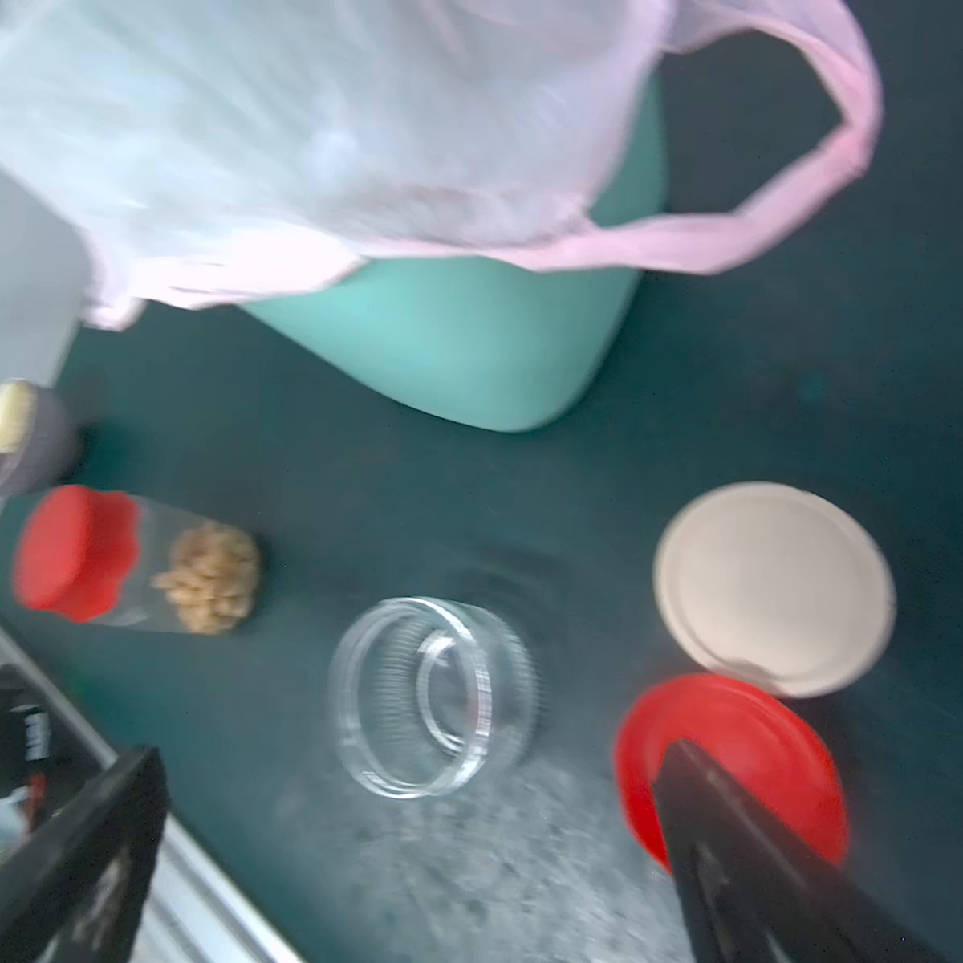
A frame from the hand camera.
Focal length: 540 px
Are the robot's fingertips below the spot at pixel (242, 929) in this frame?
no
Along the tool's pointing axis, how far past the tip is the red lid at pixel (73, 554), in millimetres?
174 mm
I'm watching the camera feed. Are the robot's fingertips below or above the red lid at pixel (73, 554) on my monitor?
below
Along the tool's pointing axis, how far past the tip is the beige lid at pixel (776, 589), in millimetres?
116 mm
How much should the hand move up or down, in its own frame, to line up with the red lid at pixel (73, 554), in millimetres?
down: 78 mm
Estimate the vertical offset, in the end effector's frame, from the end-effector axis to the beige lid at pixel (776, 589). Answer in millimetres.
down: 52 mm
